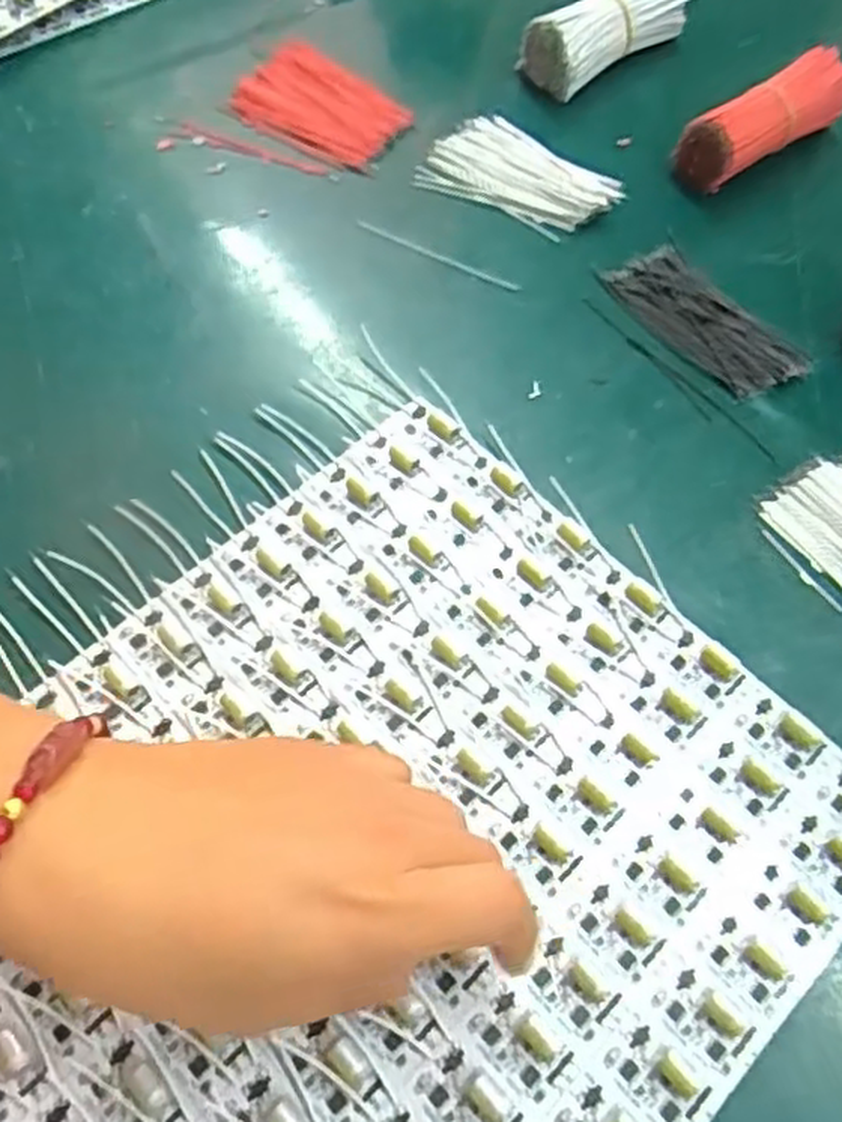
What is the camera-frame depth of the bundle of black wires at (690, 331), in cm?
39.6
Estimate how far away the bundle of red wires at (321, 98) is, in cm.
44.9
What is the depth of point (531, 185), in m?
0.429
